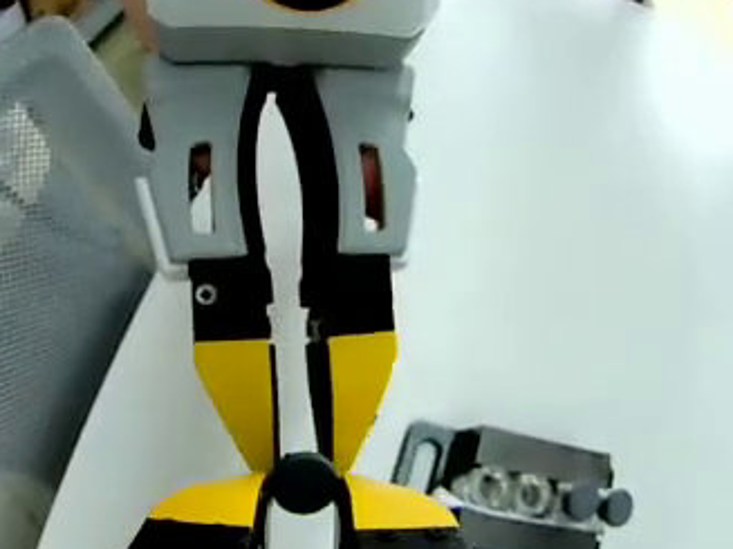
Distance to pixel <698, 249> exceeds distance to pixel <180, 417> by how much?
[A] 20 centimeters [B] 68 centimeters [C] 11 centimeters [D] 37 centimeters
[C] 11 centimeters
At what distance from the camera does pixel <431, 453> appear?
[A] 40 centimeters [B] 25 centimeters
[B] 25 centimeters
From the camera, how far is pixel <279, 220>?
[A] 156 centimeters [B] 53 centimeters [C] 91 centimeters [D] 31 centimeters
[D] 31 centimeters
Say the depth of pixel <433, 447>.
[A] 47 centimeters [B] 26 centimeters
[B] 26 centimeters
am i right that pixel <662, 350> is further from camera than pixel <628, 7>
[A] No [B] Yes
[A] No
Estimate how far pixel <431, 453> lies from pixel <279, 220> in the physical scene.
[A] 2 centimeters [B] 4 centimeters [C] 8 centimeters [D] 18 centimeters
[D] 18 centimeters
